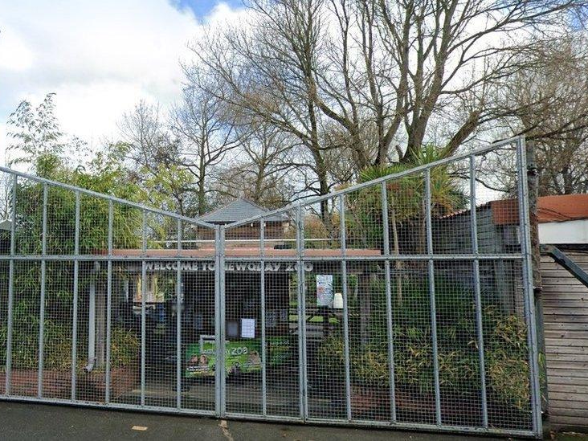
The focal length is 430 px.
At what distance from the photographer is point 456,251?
556 centimetres

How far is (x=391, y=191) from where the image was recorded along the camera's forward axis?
5.75 meters

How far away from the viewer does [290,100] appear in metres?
13.5

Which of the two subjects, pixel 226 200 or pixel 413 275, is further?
pixel 226 200

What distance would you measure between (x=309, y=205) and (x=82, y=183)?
511 cm

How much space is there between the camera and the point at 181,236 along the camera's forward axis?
19.4 ft

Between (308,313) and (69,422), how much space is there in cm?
346

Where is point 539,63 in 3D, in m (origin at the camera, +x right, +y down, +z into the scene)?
(6.10, -3.92, 11.27)

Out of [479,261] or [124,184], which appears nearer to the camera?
[479,261]

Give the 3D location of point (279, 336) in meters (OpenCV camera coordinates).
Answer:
(-0.21, 1.56, 5.72)

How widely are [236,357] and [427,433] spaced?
2.58m

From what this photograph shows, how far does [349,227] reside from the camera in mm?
5737

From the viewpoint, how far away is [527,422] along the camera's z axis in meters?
5.25

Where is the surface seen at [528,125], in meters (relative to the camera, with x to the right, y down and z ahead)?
(6.30, -2.56, 12.12)

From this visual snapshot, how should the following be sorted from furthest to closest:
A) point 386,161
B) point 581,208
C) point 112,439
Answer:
point 386,161 → point 581,208 → point 112,439

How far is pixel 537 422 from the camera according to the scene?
520 cm

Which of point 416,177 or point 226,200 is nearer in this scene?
point 416,177

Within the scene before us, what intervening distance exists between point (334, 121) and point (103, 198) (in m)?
9.69

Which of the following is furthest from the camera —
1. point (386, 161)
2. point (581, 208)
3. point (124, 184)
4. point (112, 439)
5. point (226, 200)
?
point (226, 200)

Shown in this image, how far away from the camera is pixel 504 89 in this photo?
1215 centimetres

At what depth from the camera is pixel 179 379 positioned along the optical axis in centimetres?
566

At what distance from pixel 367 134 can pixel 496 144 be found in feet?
27.6

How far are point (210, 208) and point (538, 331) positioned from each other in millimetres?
18014
